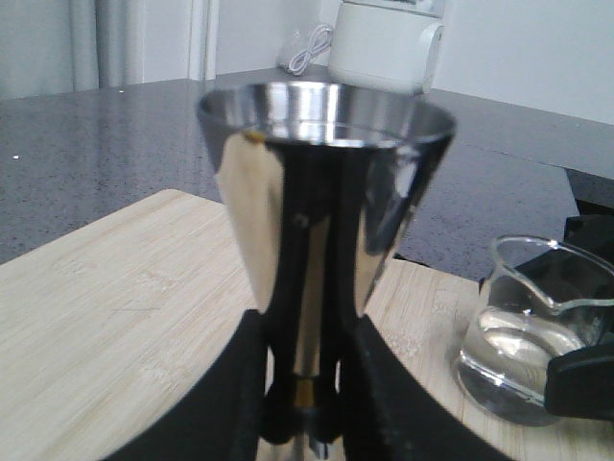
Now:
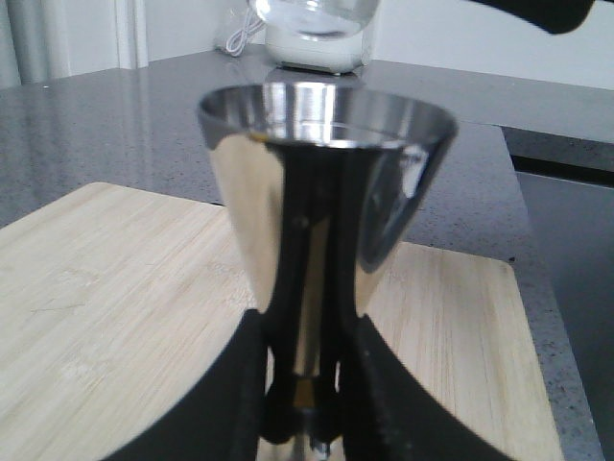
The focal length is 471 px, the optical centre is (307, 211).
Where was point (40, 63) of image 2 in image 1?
[118, 69]
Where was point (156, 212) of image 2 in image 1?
[226, 224]
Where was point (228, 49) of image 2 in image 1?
[291, 68]
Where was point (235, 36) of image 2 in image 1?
[299, 56]
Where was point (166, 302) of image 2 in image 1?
[236, 314]
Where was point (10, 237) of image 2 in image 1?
[92, 235]
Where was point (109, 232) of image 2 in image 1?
[183, 240]
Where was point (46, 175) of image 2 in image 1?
[121, 177]
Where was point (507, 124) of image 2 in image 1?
[571, 166]
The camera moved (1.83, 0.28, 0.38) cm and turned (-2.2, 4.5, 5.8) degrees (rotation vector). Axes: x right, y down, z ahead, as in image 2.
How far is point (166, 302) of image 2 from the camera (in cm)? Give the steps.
Same point in image 1: (236, 314)
Lens distortion: small
Without the rotation = (236, 314) rotated by (2.2, -4.5, -5.8) degrees = (208, 305)
Disparity in x = 208 - 166 = 42 px
Pixels from centre = 208 - 307 = -99 px
Depth = (focal length × move right - pixels from centre × move ahead) / disparity = (471 × 1.83 - (-99) × 0.38) / 42 = (861.93 - (-37.62)) / 42 = 899.55 / 42 = 21.4 cm
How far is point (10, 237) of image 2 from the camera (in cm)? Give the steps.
Same point in image 1: (92, 235)
Lens distortion: small
Without the rotation = (92, 235) rotated by (2.2, -4.5, -5.8) degrees = (49, 242)
Disparity in x = 49 - 10 = 39 px
Pixels from centre = 49 - 307 = -258 px
Depth = (focal length × move right - pixels from centre × move ahead) / disparity = (471 × 1.83 - (-258) × 0.38) / 39 = (861.93 - (-98.04)) / 39 = 959.97 / 39 = 24.6 cm
